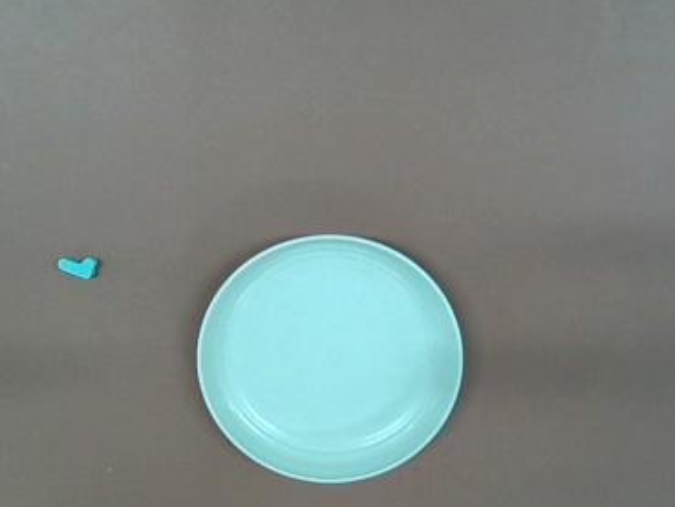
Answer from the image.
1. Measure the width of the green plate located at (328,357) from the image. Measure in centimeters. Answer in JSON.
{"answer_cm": 19.9}
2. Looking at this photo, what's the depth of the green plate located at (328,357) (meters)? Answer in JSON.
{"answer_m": 0.548}
